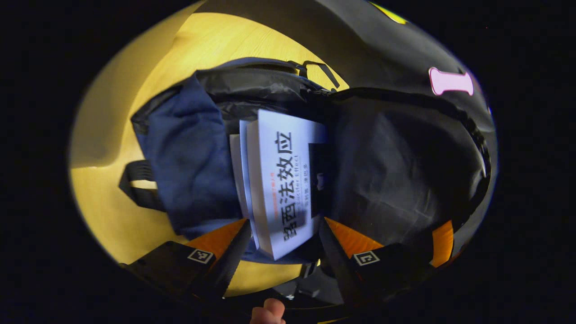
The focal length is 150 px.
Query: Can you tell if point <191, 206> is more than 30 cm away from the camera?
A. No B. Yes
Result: A.
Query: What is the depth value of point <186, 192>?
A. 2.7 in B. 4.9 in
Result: B.
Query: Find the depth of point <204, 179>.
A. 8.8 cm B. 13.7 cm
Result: B.
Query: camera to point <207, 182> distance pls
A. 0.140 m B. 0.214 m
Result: A.
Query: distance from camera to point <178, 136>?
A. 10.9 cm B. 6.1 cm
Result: A.
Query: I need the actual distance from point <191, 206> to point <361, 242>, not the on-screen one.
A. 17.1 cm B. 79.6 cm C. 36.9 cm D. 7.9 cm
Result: A.
